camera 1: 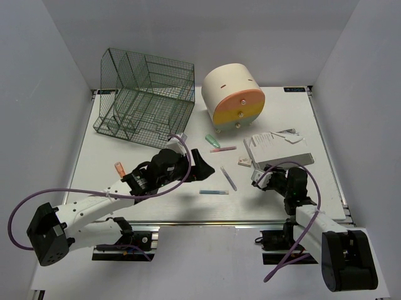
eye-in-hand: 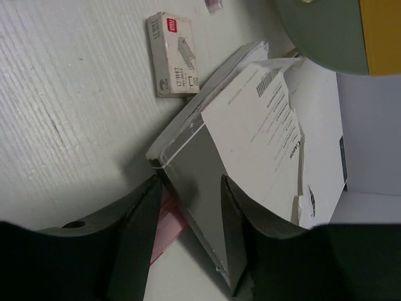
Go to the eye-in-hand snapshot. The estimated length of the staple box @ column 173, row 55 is 0.05 m.
